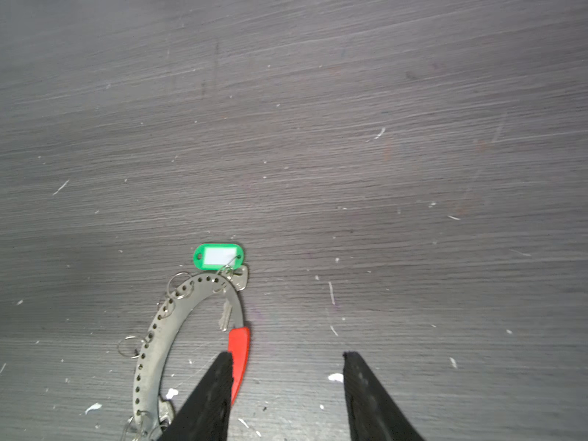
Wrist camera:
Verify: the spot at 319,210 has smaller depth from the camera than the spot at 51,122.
yes

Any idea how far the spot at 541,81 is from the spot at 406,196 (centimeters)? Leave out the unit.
14

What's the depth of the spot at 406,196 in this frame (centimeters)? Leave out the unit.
21

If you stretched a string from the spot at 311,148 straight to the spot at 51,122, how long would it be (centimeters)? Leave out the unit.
32

